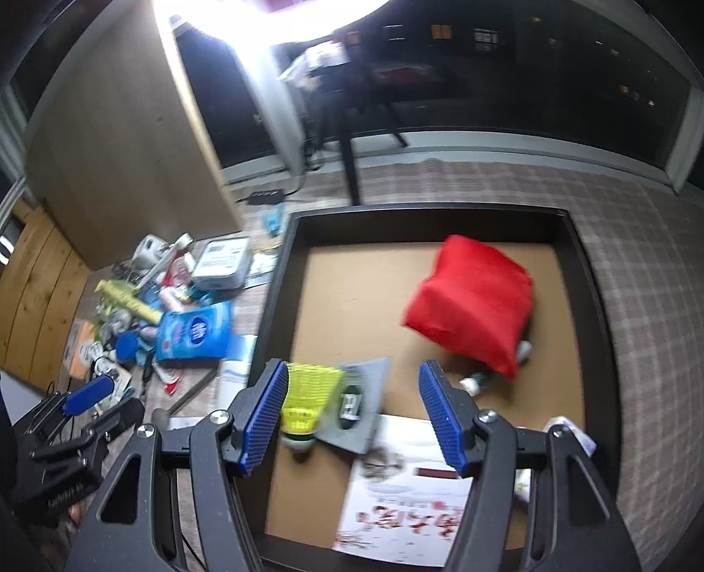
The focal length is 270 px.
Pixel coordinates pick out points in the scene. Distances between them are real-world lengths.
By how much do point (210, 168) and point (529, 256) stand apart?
405 mm

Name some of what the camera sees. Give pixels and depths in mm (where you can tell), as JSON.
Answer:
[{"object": "checked carpet", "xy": [637, 246]}, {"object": "box", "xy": [281, 281], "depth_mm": 251}, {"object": "dark window", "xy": [549, 66]}]

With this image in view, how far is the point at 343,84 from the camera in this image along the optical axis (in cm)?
23.0

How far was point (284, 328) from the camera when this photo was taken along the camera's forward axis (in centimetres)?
25.0

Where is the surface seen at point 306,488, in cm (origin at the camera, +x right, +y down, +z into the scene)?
(-4.2, 17.2, 19.3)

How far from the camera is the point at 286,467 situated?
0.205 meters

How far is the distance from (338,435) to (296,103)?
415 millimetres

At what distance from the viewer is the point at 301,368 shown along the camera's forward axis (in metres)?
0.214

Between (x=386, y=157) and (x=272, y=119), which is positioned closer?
(x=272, y=119)

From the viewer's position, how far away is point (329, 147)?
0.400 metres

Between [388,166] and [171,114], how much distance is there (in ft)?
1.049

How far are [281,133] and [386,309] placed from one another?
0.970ft

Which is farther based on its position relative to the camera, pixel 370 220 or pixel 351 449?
pixel 370 220

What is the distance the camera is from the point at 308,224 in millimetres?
295

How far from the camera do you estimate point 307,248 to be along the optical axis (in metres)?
0.311

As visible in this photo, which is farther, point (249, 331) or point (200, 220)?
point (200, 220)

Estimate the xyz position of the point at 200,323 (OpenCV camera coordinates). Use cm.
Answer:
(-17.7, 3.4, 27.8)

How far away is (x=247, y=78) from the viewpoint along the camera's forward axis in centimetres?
25.5
